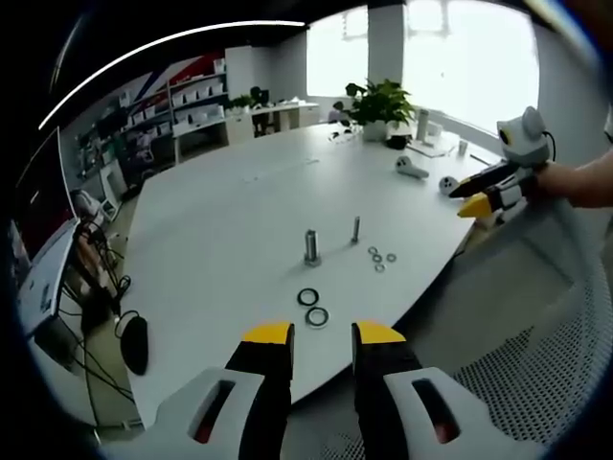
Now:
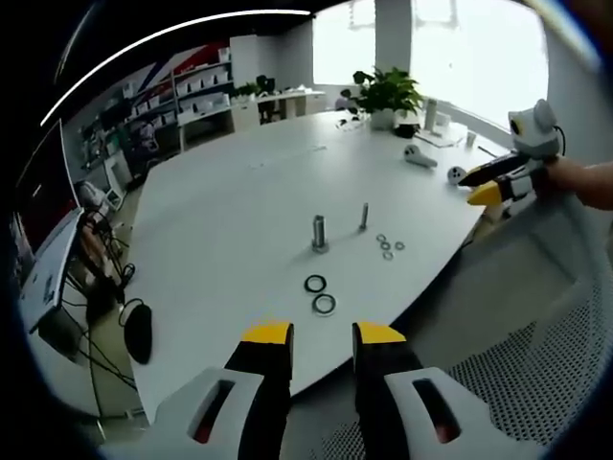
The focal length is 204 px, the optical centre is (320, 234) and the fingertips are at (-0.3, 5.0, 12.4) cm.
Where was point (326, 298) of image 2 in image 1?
[319, 311]
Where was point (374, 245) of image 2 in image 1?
[365, 258]
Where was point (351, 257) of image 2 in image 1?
[344, 270]
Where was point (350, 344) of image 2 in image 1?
[349, 345]
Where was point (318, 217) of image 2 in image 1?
[310, 231]
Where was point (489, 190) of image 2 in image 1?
[479, 202]
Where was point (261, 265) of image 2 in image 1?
[254, 279]
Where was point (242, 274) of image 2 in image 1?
[236, 287]
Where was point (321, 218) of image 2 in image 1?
[313, 232]
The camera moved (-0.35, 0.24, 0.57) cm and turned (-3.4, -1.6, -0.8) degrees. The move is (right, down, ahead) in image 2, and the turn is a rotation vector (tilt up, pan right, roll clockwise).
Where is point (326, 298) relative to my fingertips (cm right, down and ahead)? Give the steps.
Match in image 1: (319, 311)
Lens distortion: small
Corrected for the turn = (319, 311) rotated by (3.4, 1.6, 0.8) degrees = (324, 297)
Disparity in x = 324 − 326 = -2 px, too small to triangulate
Depth by eye ≈ 29.3 cm
Right of the camera ≈ 0.9 cm
Down from the camera ≈ 9.7 cm
From the fingertips = (right, down, depth) − fingertips = (0.9, 9.7, 29.3) − (-0.3, 5.0, 12.4) = (1.2, 4.7, 16.9) cm
Between the fingers? no
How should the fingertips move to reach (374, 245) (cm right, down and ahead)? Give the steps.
Match in image 1: (365, 258)
Lens distortion: small
Corrected for the turn = (365, 258) rotated by (3.4, 1.6, 0.8) degrees = (371, 247)
Disparity in x = 371 − 374 = -3 px, too small to triangulate
Depth by eye ≈ 36.6 cm
Right of the camera ≈ 9.8 cm
Down from the camera ≈ 2.1 cm
From the fingertips = (right, down, depth) − fingertips = (9.8, 2.1, 36.6) − (-0.3, 5.0, 12.4) = (10.1, -2.9, 24.2) cm
Between the fingers? no
